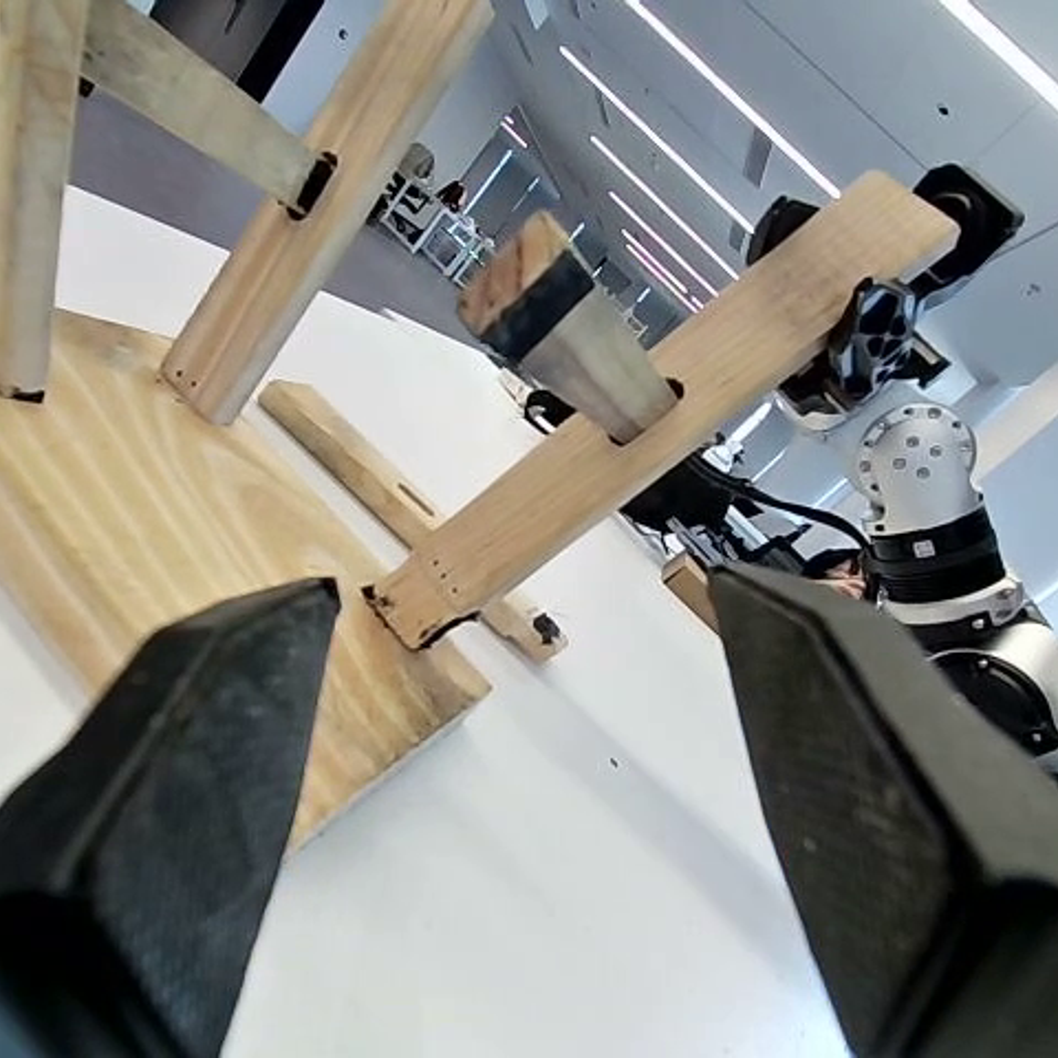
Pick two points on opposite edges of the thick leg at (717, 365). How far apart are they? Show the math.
Actual size ≈ 24.7 cm
Opposite edges: (394, 631), (919, 200)
Size in the image = √((919 - 394)² + (631 - 200)²) = 679 px
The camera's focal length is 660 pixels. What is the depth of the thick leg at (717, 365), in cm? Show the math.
Distance from the camera = focal length · actual size / size in the image = 660 · 24.7 / 679 = 24.0 cm
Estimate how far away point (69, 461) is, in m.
0.20
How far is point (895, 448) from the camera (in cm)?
34.9
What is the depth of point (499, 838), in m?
0.24
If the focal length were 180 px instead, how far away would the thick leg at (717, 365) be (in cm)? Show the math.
Distance from the camera = focal length · actual size / size in the image = 180 · 24.7 / 679 = 6.5 cm
